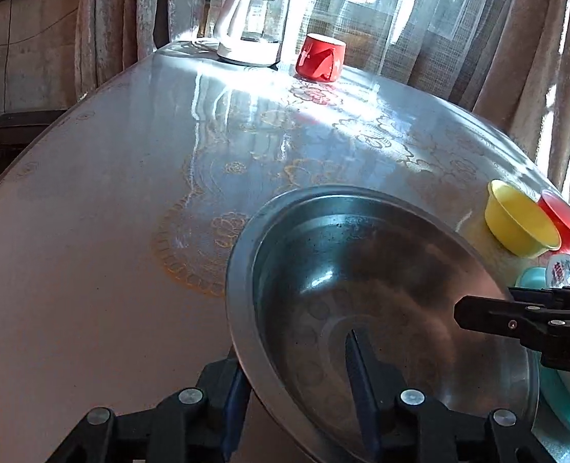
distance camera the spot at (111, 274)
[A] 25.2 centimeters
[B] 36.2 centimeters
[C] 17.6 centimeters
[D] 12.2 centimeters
C
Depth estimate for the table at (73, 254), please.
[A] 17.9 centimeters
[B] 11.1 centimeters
A
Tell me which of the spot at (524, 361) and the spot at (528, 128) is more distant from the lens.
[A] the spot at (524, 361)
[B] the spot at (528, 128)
B
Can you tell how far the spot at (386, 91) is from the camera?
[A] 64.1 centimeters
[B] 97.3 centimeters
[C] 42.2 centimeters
A
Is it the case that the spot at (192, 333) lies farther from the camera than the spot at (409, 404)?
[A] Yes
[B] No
A
